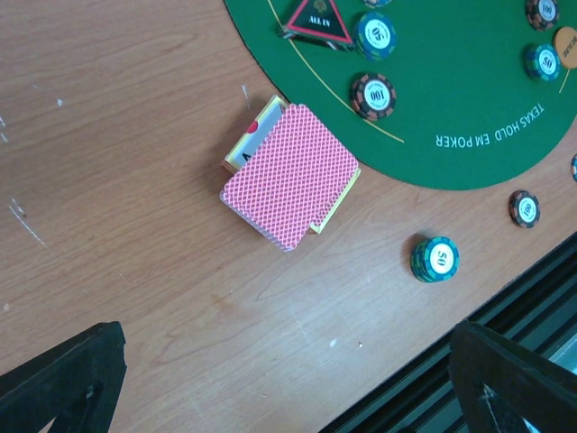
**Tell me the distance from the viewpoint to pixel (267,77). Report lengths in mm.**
286 millimetres

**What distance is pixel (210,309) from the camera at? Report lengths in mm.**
262 millimetres

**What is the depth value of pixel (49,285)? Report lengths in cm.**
22.7 centimetres

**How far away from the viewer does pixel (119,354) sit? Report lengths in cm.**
9.3 centimetres

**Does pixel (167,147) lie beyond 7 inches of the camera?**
yep

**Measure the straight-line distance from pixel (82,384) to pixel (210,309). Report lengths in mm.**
188 millimetres

